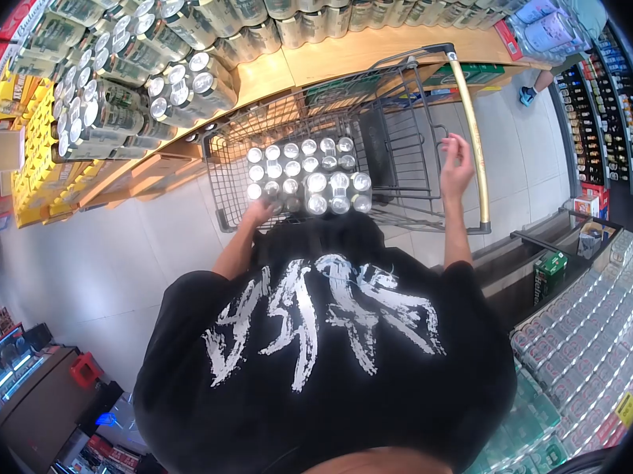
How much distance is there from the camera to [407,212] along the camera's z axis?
4.618 ft

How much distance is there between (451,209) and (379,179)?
385 mm

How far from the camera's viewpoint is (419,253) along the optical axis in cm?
137.9

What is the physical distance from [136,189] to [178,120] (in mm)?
708

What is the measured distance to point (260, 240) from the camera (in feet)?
1.95

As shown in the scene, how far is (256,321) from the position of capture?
29.5cm

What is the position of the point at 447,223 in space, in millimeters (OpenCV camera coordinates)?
(274, -28, 453)

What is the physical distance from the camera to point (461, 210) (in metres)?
0.44

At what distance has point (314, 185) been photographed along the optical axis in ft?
2.24

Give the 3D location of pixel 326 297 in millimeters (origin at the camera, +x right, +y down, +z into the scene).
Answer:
(13, 76, 299)

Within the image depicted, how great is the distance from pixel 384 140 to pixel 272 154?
0.38 m

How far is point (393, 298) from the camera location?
33.7 centimetres

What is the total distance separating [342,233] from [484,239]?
141.9cm

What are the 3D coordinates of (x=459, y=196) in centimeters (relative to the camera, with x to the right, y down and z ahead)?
(29.5, -8.4, 43.3)

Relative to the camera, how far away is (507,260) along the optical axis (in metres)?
1.23

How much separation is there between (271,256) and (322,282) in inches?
7.88

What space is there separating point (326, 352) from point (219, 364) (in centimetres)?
11.1

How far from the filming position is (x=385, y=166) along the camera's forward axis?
74.3 centimetres
